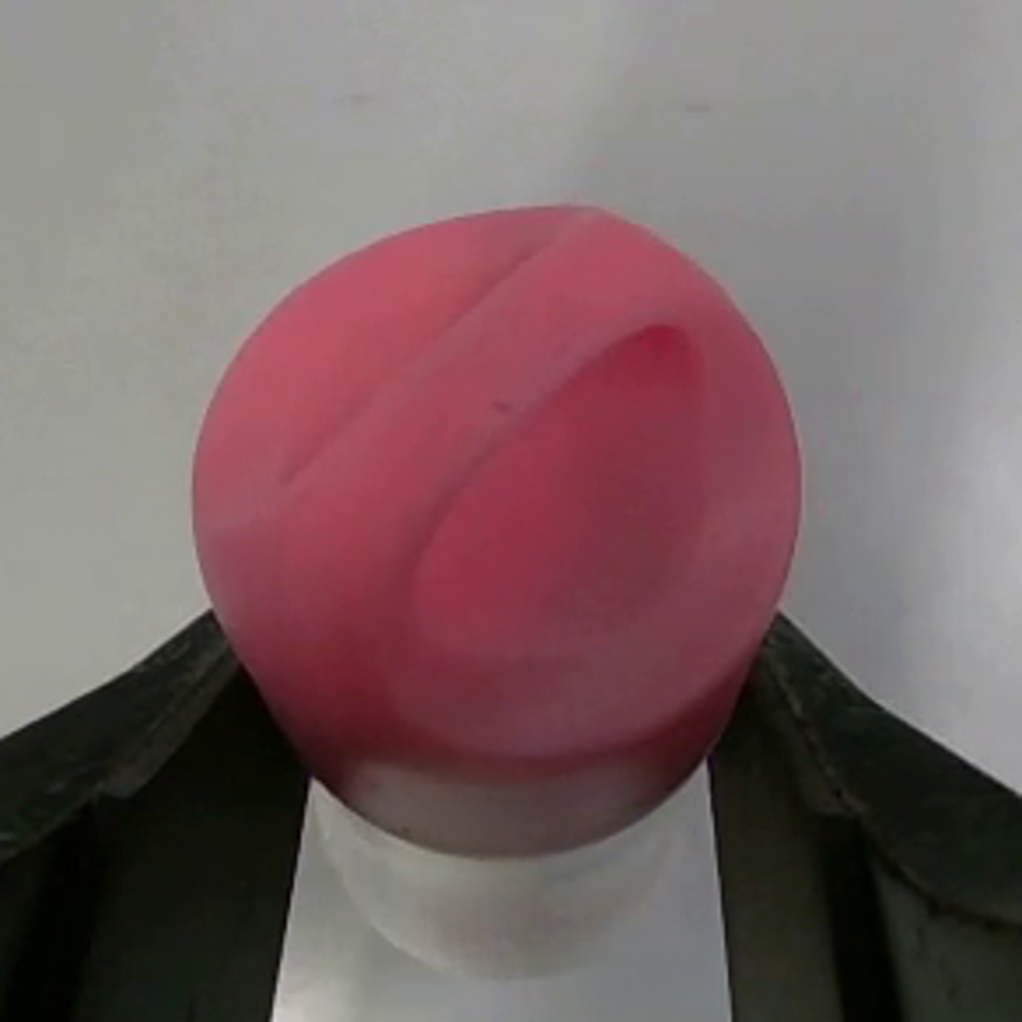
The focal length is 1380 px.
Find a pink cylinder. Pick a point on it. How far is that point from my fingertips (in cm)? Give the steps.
Where the fingertips would meet: pixel (511, 615), depth ≈ 14.9 cm
Pink cylinder: pixel (502, 533), depth ≈ 9.3 cm
Ahead = object depth - fingertip depth = 9.3 - 14.9 = -5.6 cm
Right of the fingertips ≈ 0.2 cm
Down from the fingertips ≈ -1.2 cm
Total distance = √(ahead² + right² + down²) = √((-5.6)² + 0.2² + (-1.2)²) = 5.7 cm
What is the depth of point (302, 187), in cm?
24.5
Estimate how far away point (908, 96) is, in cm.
25.8
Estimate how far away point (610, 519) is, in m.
0.096
